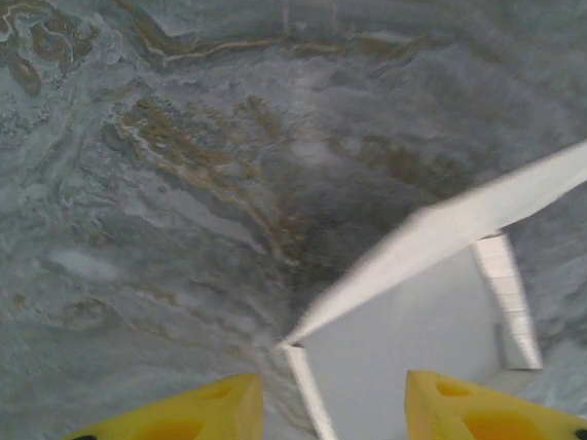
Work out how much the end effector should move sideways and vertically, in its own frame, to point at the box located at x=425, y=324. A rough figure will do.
Move the gripper 0.08 m right and 0.13 m down.
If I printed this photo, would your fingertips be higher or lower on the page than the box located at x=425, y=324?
In the photo, the fingertips appear lower than the box located at x=425, y=324.
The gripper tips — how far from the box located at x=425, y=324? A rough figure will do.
0.25 m from the fingertips.
